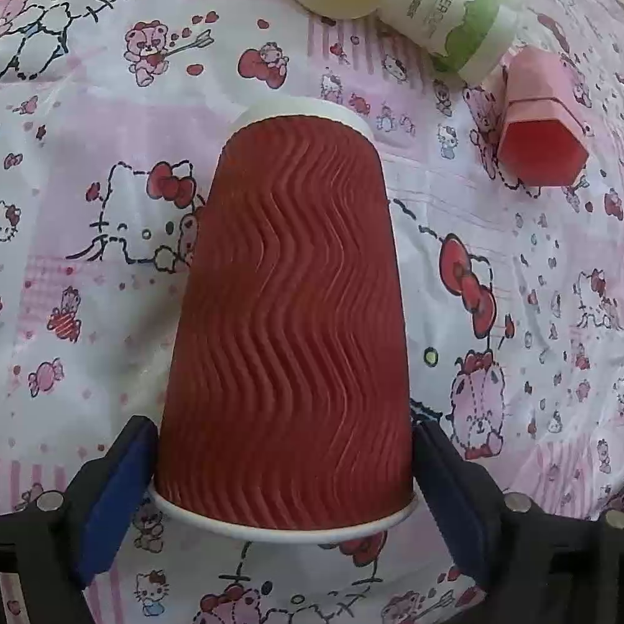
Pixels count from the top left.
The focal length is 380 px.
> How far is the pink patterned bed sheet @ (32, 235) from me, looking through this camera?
13.6 centimeters
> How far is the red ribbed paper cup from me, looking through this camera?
8.9 centimeters
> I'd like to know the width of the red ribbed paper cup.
6.3 centimeters
